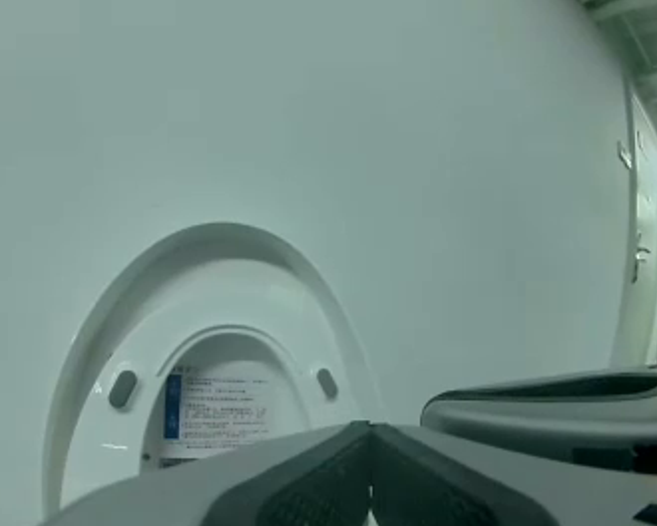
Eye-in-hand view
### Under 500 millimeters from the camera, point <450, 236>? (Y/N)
N.

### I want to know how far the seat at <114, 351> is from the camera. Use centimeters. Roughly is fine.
Approx. 31 centimeters.

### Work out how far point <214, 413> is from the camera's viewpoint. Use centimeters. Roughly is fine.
Approx. 35 centimeters.

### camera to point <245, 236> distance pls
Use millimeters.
Approx. 392 millimeters.

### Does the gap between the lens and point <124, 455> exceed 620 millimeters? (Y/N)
N.

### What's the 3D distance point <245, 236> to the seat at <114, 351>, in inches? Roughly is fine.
Approx. 8 inches.

